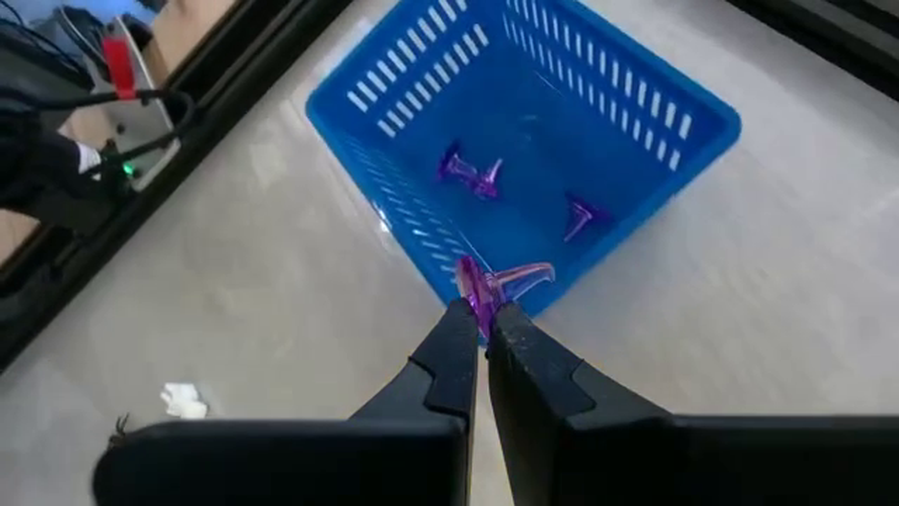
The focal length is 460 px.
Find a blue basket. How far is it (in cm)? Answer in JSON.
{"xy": [516, 78], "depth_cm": 24.0}
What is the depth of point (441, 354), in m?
0.08
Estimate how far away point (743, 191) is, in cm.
18.8
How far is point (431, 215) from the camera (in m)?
0.23
